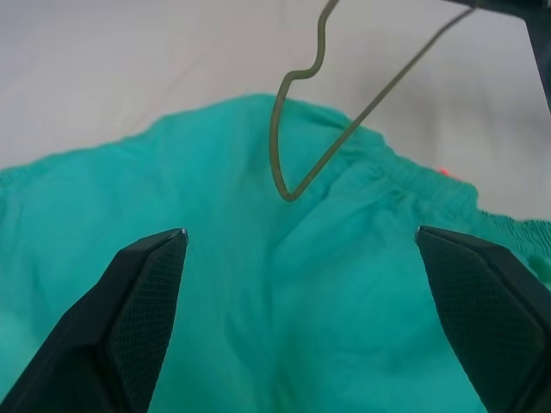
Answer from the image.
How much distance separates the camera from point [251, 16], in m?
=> 0.444 meters.
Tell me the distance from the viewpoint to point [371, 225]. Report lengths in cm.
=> 22.4 centimeters.
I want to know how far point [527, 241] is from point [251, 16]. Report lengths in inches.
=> 15.9 inches.
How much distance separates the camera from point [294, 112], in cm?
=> 26.5 centimeters.
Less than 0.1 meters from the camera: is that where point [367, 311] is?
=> No.
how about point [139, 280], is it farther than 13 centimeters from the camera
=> No.
